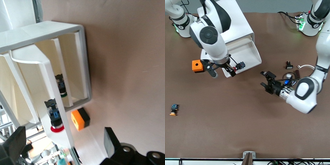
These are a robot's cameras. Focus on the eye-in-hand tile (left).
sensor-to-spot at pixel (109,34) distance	30.5 cm
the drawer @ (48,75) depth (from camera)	23.0 cm
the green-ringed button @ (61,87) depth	44.4 cm
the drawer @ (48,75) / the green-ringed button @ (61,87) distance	21.6 cm
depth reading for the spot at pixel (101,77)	40.0 cm
